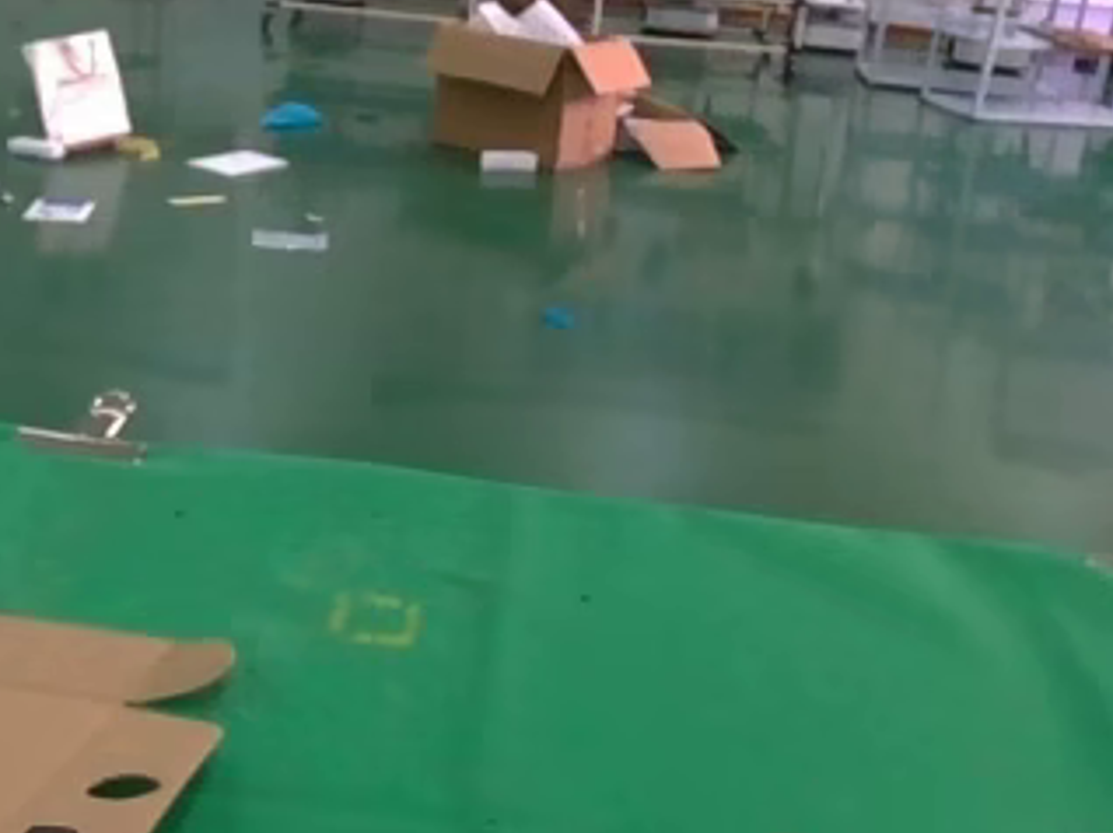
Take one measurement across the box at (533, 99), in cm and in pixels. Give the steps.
True size ≈ 58.7 cm
Edge pixels: (435, 90), (620, 107)
Size in the image = √((620 - 435)² + (107 - 90)²) = 186 px
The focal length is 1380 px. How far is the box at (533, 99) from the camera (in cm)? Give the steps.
Depth = focal length · true size / size in the image = 1380 · 58.7 / 186 = 435.5 cm
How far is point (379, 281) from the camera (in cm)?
343.4
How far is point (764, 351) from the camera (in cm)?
320.4
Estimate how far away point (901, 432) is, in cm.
287.5
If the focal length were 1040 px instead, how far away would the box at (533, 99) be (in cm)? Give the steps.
Depth = focal length · true size / size in the image = 1040 · 58.7 / 186 = 328.2 cm
